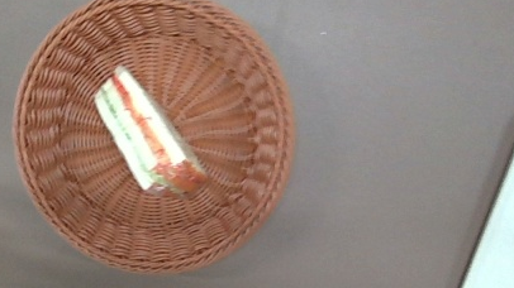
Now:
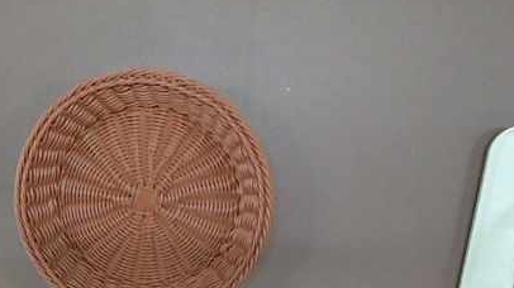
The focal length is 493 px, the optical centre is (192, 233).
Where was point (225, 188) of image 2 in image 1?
[242, 134]
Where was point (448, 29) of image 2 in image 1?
out of view
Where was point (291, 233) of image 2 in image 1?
[305, 190]
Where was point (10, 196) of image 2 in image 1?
[9, 117]
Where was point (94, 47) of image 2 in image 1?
out of view
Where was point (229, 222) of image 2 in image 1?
[241, 172]
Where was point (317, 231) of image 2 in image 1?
[332, 192]
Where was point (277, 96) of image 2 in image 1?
[310, 40]
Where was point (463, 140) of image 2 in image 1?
[502, 112]
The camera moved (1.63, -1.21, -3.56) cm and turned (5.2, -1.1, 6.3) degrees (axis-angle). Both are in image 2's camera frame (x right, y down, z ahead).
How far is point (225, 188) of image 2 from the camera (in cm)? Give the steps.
Same point in image 1: (242, 134)
Lens distortion: small
Without the rotation = (242, 134) rotated by (-5.2, 1.1, -6.3) degrees = (242, 174)
Disparity in x = 242 - 225 = 17 px
Pixels from centre = 242 - 192 = 50 px
Depth = (focal length · move right - pixels from centre · move ahead) / disparity = (493 · 1.63 - 50 · (-3.56)) / 17 = (803.59 - (-178)) / 17 = 981.59 / 17 = 57.7 cm
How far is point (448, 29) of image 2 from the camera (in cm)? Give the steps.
Same point in image 1: out of view, so can't triangulate
Estimated depth ≈ 55.6 cm
